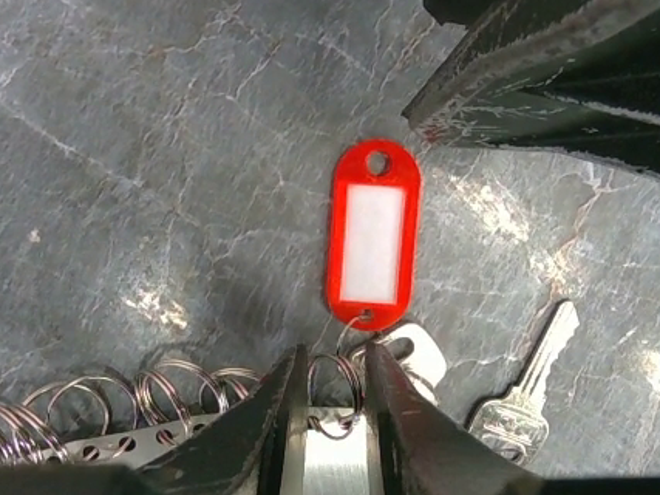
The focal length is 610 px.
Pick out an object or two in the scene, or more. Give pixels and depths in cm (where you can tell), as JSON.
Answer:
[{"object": "keyring", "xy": [136, 406]}, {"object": "silver key", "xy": [527, 387], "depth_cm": 17.1}, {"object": "red key tag", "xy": [374, 229], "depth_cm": 15.6}]

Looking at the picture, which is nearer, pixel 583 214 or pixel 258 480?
pixel 258 480

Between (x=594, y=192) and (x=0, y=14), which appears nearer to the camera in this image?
(x=0, y=14)

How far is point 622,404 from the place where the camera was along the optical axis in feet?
0.576

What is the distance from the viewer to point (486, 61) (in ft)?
0.284

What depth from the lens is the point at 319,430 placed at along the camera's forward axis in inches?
6.39

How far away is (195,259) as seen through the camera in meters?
0.154

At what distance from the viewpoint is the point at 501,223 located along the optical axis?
162 millimetres

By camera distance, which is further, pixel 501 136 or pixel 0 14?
pixel 0 14

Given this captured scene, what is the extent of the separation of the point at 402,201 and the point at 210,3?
0.066 meters

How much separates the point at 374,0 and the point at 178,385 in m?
0.109

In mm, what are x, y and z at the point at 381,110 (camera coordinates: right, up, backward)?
(13, 34, -154)

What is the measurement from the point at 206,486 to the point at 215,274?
0.301ft

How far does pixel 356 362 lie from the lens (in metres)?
0.163

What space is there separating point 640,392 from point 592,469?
0.027 metres

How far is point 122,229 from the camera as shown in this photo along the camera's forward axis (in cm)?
15.1

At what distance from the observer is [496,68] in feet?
0.279

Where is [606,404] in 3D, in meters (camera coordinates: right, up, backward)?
(0.082, -0.046, -0.175)
